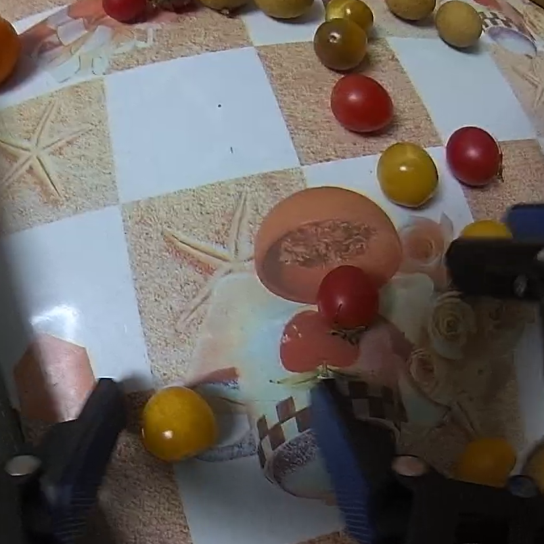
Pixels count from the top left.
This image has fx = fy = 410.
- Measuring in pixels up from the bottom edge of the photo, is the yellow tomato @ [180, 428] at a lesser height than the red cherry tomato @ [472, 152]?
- Yes.
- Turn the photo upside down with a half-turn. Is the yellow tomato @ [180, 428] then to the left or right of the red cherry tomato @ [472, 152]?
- Right.
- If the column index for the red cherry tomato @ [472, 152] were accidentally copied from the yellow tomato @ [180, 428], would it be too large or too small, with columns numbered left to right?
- Too small.
